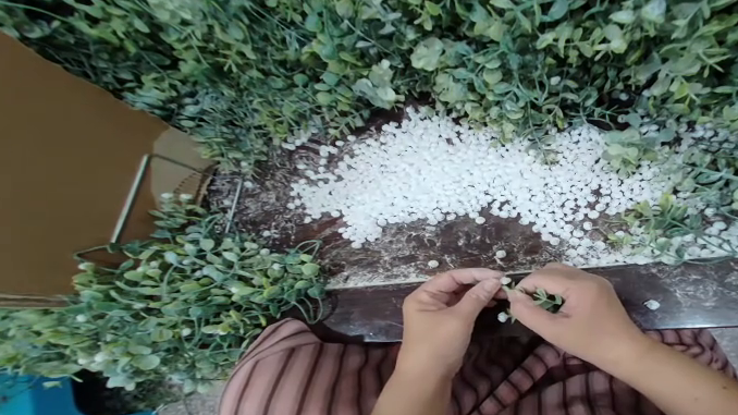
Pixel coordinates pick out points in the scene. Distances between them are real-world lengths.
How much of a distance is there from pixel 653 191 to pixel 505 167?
0.138 meters

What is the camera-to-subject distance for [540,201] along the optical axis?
0.967 feet

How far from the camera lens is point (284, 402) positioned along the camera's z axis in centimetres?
27.4

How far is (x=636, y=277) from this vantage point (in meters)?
0.222

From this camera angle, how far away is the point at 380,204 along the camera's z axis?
387 millimetres

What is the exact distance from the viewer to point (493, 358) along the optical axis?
361 mm

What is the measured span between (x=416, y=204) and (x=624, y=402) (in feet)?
1.058

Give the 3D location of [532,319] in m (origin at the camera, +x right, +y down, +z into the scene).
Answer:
(0.106, 0.099, 0.202)

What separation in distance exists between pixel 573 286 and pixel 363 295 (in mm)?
219

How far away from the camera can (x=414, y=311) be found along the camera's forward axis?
247 millimetres

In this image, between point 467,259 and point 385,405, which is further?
point 467,259

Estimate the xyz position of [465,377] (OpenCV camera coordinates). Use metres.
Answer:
(0.100, 0.253, 0.344)

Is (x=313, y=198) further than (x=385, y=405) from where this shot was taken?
Yes

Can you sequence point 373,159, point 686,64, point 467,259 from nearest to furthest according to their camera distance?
point 686,64 → point 467,259 → point 373,159

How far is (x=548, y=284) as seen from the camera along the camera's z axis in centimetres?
20.8

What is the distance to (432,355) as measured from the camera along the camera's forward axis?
0.219m

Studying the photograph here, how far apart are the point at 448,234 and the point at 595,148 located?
0.179m

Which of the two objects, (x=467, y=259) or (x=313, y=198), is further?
(x=313, y=198)

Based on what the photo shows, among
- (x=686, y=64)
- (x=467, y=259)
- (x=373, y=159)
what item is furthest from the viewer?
(x=373, y=159)

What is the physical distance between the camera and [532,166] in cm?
31.4

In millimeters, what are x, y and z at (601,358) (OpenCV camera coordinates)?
(146, 128, 174)

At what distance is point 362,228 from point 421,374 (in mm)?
215

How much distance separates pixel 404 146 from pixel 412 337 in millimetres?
274
